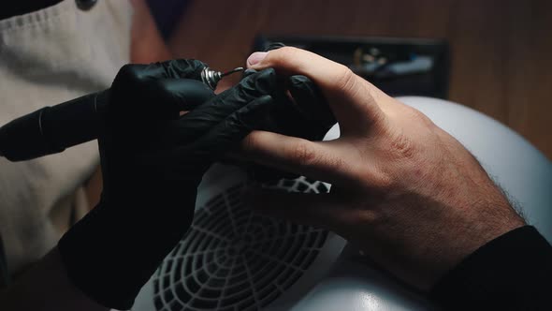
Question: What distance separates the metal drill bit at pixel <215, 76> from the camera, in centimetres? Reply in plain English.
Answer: The distance from the camera to the metal drill bit at pixel <215, 76> is 41.6 centimetres.

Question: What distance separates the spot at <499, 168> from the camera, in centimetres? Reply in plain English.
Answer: The distance from the camera to the spot at <499, 168> is 47.7 centimetres.

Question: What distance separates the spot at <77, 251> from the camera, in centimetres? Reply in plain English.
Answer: The distance from the camera to the spot at <77, 251> is 42.5 centimetres.

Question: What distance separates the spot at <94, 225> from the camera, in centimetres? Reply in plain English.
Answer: The distance from the camera to the spot at <94, 225> is 41.5 centimetres.

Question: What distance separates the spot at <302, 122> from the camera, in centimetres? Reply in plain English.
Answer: The distance from the camera to the spot at <302, 122> is 43.8 centimetres.

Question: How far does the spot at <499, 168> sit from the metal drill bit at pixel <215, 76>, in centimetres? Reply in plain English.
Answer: The spot at <499, 168> lies at a distance from the metal drill bit at pixel <215, 76> of about 22.2 centimetres.

